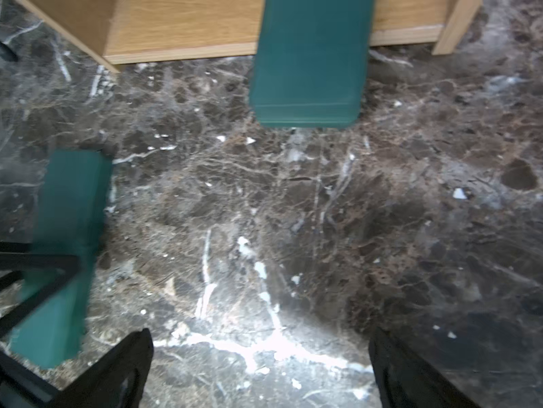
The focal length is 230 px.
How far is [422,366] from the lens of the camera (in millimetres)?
73

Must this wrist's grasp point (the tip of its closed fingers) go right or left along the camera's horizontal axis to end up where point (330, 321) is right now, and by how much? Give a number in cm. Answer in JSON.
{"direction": "right", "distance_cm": 4.5}

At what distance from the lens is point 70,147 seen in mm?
268

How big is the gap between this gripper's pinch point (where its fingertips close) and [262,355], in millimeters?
92

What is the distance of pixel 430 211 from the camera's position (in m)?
0.152

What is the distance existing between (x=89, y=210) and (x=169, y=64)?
16.1cm

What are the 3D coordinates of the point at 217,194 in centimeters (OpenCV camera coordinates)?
(-4.8, -0.7, 19.8)

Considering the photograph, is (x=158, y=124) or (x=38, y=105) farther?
(x=38, y=105)

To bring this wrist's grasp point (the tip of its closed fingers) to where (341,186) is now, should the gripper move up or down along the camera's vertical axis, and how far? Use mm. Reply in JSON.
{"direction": "up", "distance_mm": 64}

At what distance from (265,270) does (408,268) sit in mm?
96

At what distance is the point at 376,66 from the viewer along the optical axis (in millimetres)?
173

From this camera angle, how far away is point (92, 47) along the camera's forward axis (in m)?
0.224

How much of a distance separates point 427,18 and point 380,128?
0.204 ft

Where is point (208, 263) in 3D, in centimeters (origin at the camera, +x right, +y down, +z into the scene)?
(-5.5, 4.8, 19.2)

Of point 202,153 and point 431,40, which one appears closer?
point 431,40

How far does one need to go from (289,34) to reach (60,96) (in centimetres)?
32.4

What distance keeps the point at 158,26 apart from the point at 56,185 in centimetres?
18.4

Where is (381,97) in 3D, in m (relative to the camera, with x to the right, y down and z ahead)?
(0.078, -0.071, 0.169)

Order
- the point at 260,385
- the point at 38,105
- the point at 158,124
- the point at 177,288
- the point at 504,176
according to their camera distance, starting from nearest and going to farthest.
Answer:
the point at 504,176 < the point at 260,385 < the point at 177,288 < the point at 158,124 < the point at 38,105

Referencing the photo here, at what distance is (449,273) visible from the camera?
14.5cm

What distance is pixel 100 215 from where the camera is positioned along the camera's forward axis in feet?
0.748

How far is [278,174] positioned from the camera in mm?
184

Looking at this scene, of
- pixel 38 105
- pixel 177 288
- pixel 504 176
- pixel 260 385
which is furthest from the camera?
pixel 38 105

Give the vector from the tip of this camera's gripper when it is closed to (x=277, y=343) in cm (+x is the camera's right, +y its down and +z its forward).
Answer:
(0.9, 4.4, 7.3)

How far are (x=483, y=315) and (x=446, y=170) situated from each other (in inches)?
3.20

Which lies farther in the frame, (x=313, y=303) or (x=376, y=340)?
(x=313, y=303)

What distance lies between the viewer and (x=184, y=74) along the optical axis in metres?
0.227
